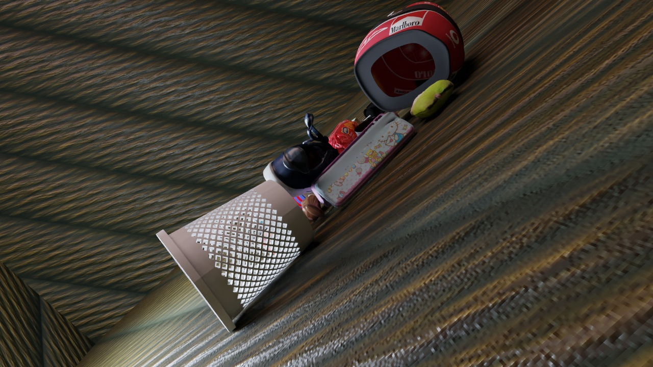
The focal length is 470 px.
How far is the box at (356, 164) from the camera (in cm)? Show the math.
Edge pixels: (320, 200), (402, 118)
True size ≈ 21.8 cm
Apparent size = √((402 - 320)² + (200 - 118)²) = 116 px
Distance = focal length × true size / apparent size = 470 × 21.8 / 116 = 88.3 cm
